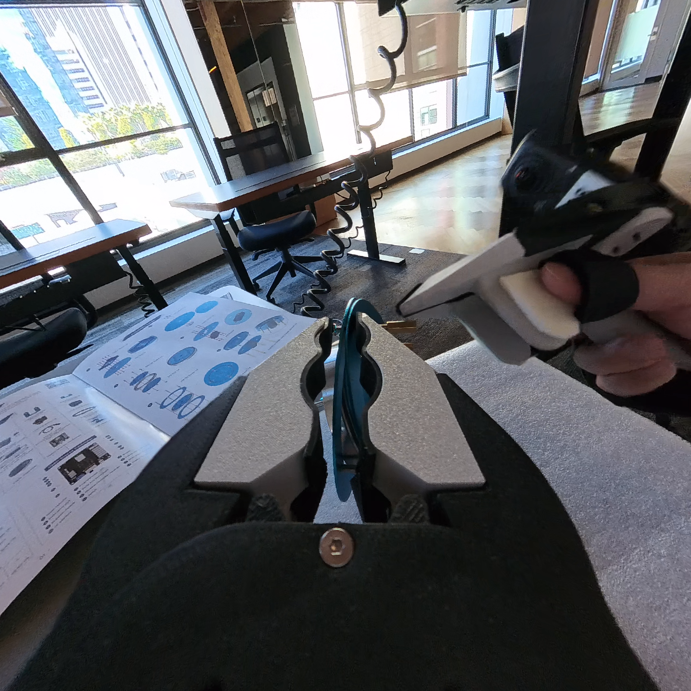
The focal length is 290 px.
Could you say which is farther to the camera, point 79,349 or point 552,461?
point 79,349

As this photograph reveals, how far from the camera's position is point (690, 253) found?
132mm

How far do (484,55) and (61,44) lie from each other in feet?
19.27

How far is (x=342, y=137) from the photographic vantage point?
12.875 ft

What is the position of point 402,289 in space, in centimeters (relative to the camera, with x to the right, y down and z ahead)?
(36.2, -35.3, 183.1)

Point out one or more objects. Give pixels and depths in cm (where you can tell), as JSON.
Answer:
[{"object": "stool", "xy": [279, 231], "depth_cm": 183.9}, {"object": "pale foam mat", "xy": [560, 467], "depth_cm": 17.7}, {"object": "blue metal disc assembly", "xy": [349, 392], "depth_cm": 13.6}, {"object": "coiled black cable", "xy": [336, 231]}, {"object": "open instruction sheet", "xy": [149, 374], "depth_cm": 35.6}]

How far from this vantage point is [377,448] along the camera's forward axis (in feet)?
0.23

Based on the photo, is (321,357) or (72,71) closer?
(321,357)

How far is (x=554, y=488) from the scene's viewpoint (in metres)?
0.17

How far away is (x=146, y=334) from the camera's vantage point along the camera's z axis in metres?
0.43

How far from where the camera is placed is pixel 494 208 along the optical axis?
8.687 feet

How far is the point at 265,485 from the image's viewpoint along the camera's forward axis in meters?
0.07

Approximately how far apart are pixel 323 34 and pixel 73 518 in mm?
4738

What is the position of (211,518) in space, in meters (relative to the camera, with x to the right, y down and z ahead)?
(-0.027, 0.035, 0.058)

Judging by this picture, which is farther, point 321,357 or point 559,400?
point 559,400

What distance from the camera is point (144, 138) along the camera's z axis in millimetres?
2632

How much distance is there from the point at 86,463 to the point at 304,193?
1.43m

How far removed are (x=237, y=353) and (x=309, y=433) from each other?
31.1 centimetres
